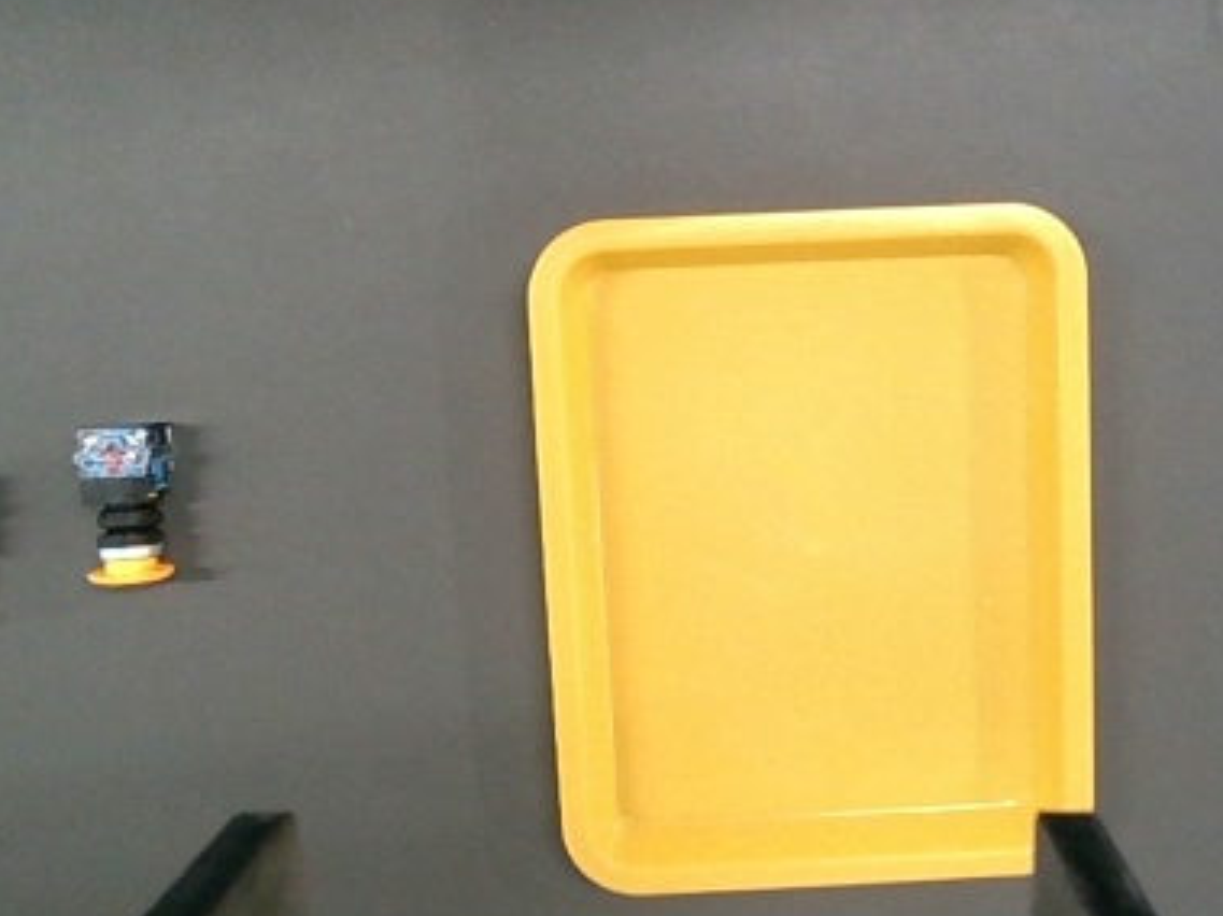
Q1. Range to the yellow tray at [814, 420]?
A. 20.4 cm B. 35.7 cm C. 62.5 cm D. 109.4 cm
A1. C

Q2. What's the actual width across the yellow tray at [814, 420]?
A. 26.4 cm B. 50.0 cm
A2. A

